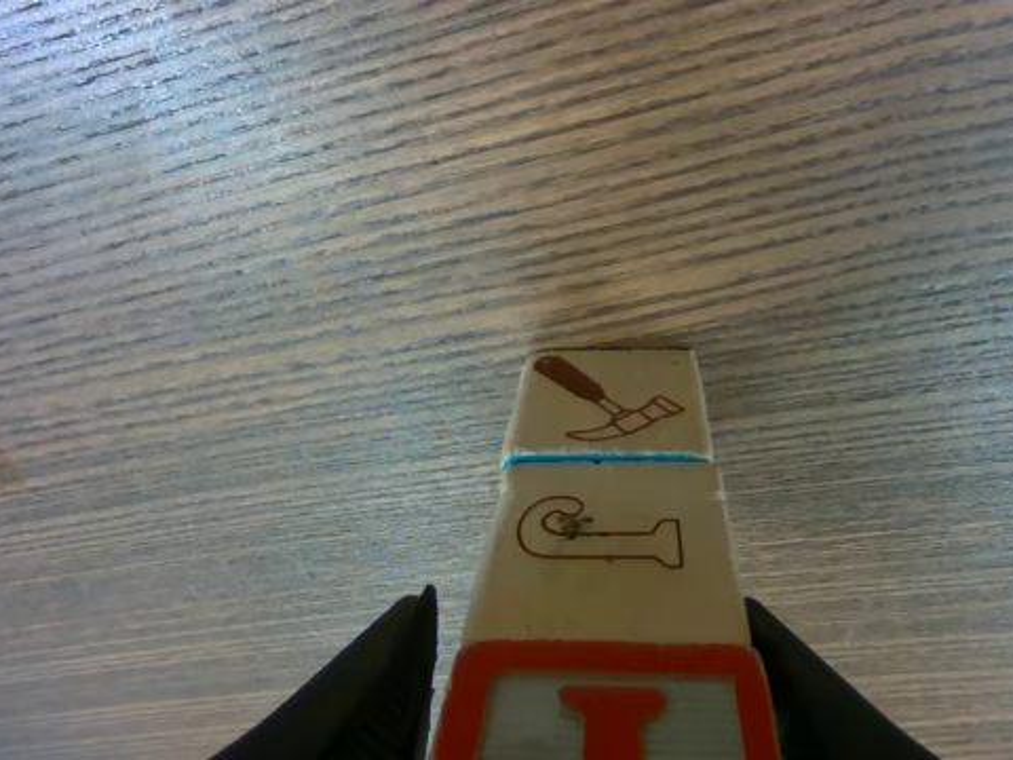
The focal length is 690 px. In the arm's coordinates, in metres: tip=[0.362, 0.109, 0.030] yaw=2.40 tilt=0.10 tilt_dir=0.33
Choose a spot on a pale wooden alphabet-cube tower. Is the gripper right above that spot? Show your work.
Pale wooden alphabet-cube tower: pixel (619, 402)
Going straight down, the gripper lands at: (591, 453)
Gap right in the picture ~ 0.005 m
Gap up in the picture ~ 0.021 m
Picture right, in the arm's axes = (cos(yaw), sin(yaw)) = (cos(2.40), sin(2.40)) = (-0.737, 0.675)
Picture up, in the arm's axes = (-sin(yaw), cos(yaw)) = (-0.675, -0.737)
Move = gap right * picture right + gap up * picture up = 0.005 * (-0.737, 0.675) + 0.021 * (-0.675, -0.737) = (-0.018, -0.012) m
Goal = tip + move = (0.362, 0.109) + (-0.018, -0.012) = (0.344, 0.097) m
Distance to move = sqrt((-0.018)**2 + (-0.012)**2) = 0.022 m
Lined up (within 0.02 m)? 0.022 >= 0.02, so no
